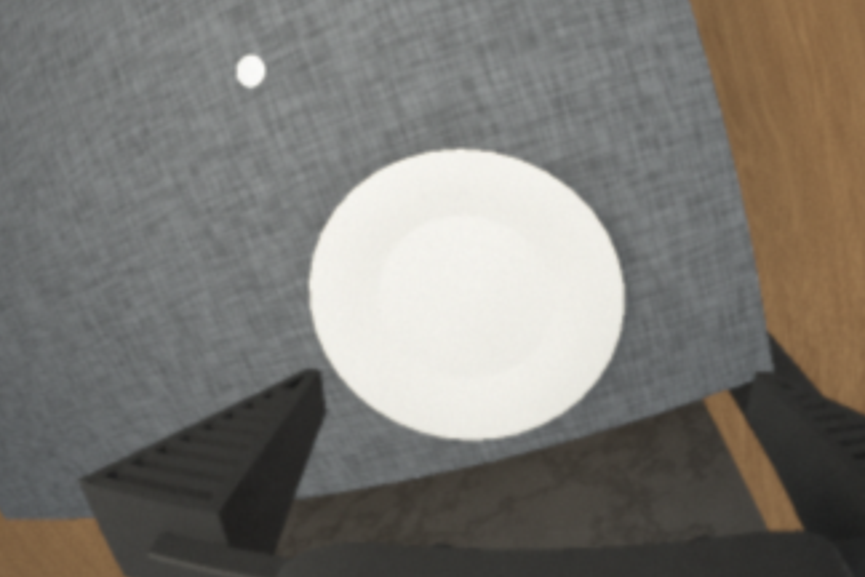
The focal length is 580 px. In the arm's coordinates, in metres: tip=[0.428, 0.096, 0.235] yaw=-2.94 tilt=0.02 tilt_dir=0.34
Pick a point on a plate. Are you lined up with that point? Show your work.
Plate: at (465, 295)
Where the gripper would land: (525, 174)
Offset right in the image: about -0.042 m
Offset up in the image: about -0.094 m
Image right, in the arm's axes = (cos(yaw), sin(yaw)) = (cos(-2.94), sin(-2.94)) = (-0.980, -0.200)
Image up, in the arm's axes = (-sin(yaw), cos(yaw)) = (0.200, -0.980)
Move = offset right * image right + offset up * image up = -0.042 * (-0.980, -0.200) + (-0.094) * (0.200, -0.980) = (0.022, 0.101) m
New position = tip + move = (0.428, 0.096) + (0.022, 0.101) = (0.450, 0.197) m
Length of the move = sqrt(0.022^2 + 0.101^2) = 0.103 m
Lined up (within 0.02 m)? 0.103 >= 0.02, so no
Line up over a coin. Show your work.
Coin: at (252, 70)
Where the gripper would land: (525, 174)
Offset right in the image: about -0.201 m
Offset up in the image: about 0.073 m
Image right, in the arm's axes = (cos(yaw), sin(yaw)) = (cos(-2.94), sin(-2.94)) = (-0.980, -0.200)
Image up, in the arm's axes = (-sin(yaw), cos(yaw)) = (0.200, -0.980)
Move = offset right * image right + offset up * image up = -0.201 * (-0.980, -0.200) + 0.073 * (0.200, -0.980) = (0.212, -0.031) m
New position = tip + move = (0.428, 0.096) + (0.212, -0.031) = (0.640, 0.065) m
Length of the move = sqrt(0.212^2 + (-0.031)^2) = 0.214 m
Already lined up (within 0.02 m)? 0.214 >= 0.02, so no
